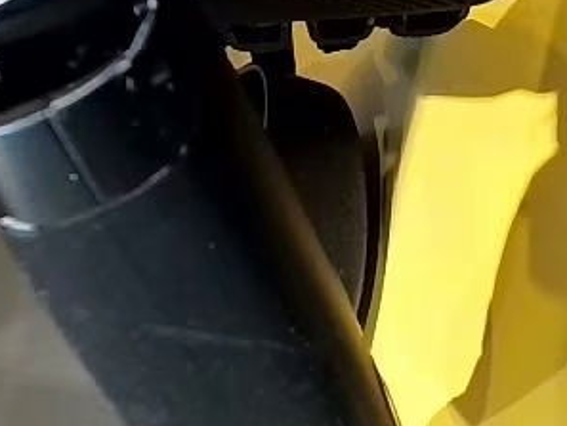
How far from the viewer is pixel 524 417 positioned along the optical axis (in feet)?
0.43

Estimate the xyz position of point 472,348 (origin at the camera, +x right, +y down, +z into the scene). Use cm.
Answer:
(4.7, 3.4, 14.7)

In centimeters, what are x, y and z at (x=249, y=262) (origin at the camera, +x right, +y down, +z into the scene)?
(-0.4, 0.6, 6.5)

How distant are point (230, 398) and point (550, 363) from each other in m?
0.09

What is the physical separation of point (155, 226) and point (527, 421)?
106 millimetres

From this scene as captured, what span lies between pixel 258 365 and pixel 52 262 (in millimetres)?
26

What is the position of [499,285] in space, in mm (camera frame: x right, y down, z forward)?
(53, 18, 143)

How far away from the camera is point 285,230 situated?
69mm

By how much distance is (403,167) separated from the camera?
184 mm

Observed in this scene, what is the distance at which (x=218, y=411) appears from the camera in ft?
0.23

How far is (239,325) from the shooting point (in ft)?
0.22

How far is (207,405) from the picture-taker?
0.230 feet

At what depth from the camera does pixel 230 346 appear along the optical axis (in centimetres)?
6.7

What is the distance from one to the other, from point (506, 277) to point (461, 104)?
53mm

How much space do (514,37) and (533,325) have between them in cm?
7.4

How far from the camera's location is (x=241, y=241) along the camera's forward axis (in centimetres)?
6.5

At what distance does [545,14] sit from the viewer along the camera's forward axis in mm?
142
